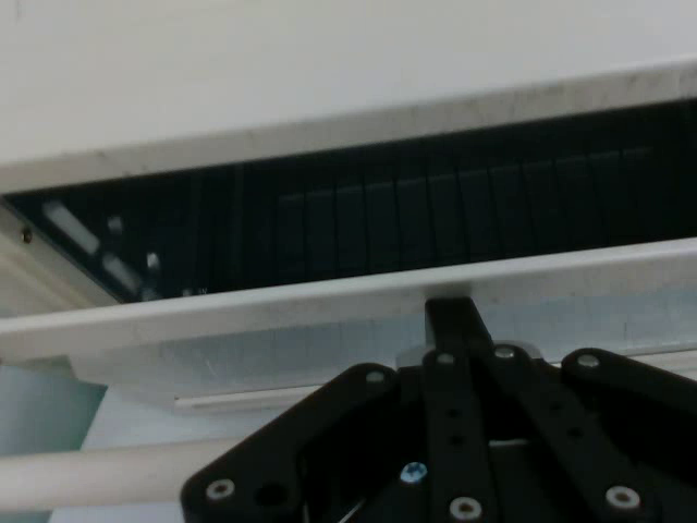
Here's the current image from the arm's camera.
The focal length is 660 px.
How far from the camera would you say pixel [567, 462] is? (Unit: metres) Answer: Approx. 0.102 metres.
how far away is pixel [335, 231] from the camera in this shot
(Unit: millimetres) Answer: Approx. 486 millimetres.
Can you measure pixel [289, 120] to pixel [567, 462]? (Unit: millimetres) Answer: Approx. 130 millimetres.
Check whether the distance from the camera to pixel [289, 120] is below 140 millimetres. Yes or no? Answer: No.
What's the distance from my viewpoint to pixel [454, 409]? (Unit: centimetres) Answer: Approx. 12.1 centimetres.
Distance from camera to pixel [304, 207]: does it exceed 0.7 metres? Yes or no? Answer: No.
